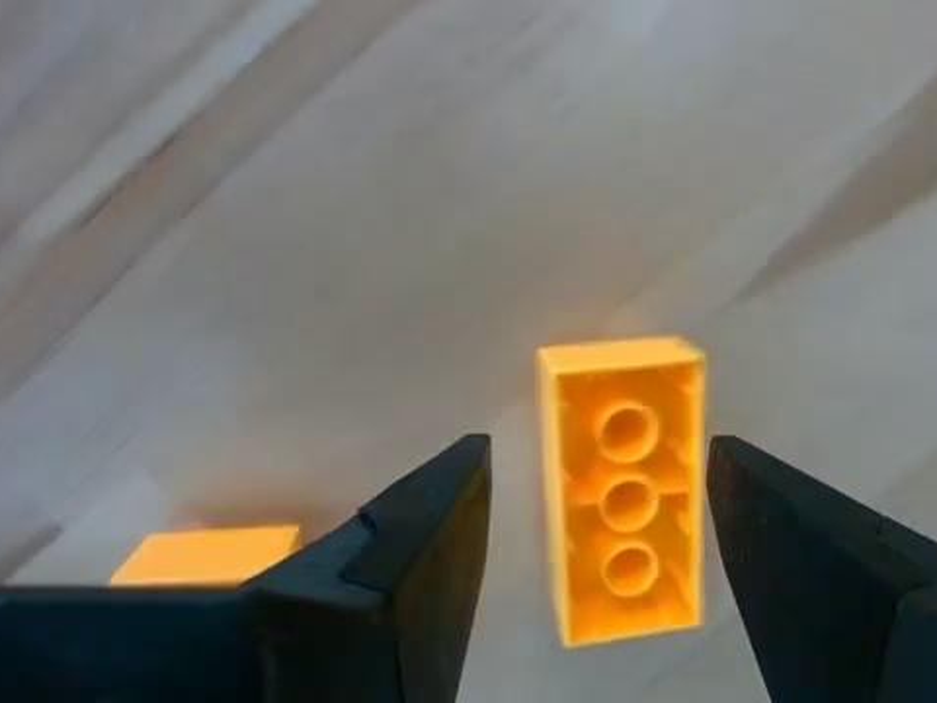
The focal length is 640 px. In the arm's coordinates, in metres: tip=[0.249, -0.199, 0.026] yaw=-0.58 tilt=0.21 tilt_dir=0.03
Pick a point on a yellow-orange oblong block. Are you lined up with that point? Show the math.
Yellow-orange oblong block: at (621, 491)
Going straight down, the gripper lands at: (585, 429)
Gap right in the image ≈ 0.007 m
Gap up in the image ≈ -0.013 m
Image right, in the arm's axes = (cos(yaw), sin(yaw)) = (cos(-0.58), sin(-0.58)) = (0.836, -0.548)
Image up, in the arm's axes = (-sin(yaw), cos(yaw)) = (0.548, 0.836)
Move = gap right × image right + gap up × image up = 0.007 × (0.836, -0.548) + (-0.013) × (0.548, 0.836) = (-0.001, -0.015) m
Target = tip + move = (0.249, -0.199) + (-0.001, -0.015) = (0.248, -0.214) m
Length of the move = √((-0.001)² + (-0.015)²) = 0.015 m
Lined up (within 0.02 m)? 0.015 < 0.02, so yes
